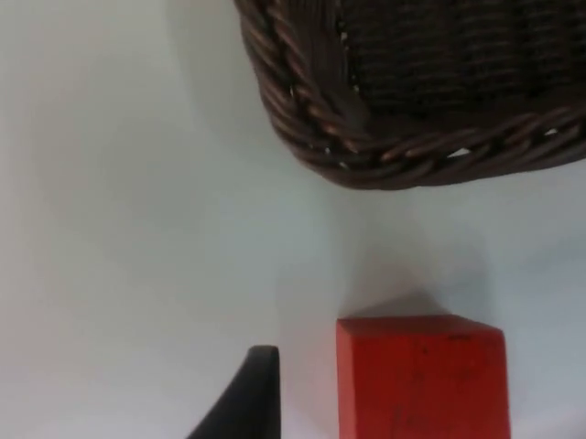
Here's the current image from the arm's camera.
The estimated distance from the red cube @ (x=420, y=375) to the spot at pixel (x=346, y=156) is seven centimetres.
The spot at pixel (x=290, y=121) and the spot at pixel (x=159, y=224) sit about nine centimetres from each other.
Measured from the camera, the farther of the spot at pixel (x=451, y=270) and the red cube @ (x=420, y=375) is the spot at pixel (x=451, y=270).
